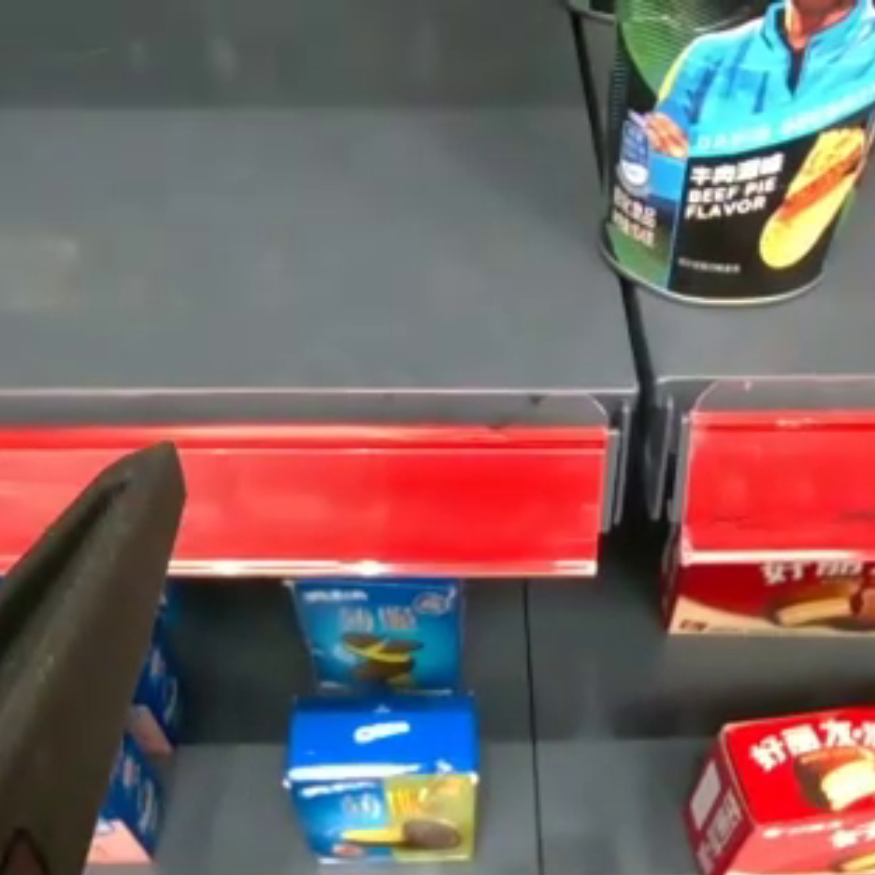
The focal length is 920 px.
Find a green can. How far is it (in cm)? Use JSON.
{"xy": [750, 82], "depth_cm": 20.4}
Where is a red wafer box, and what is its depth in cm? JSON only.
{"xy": [845, 795], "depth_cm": 47.7}
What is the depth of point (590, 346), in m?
0.242
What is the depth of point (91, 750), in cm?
9.2
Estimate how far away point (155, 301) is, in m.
0.254
